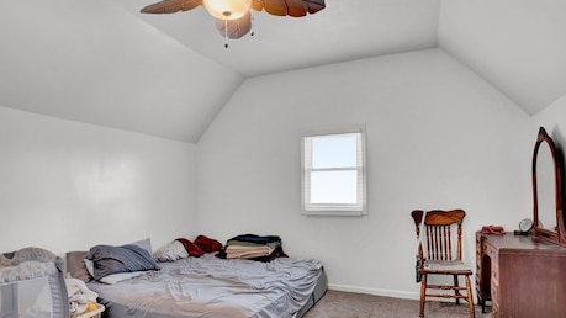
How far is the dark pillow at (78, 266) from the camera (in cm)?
366.6
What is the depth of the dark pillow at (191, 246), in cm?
500.8
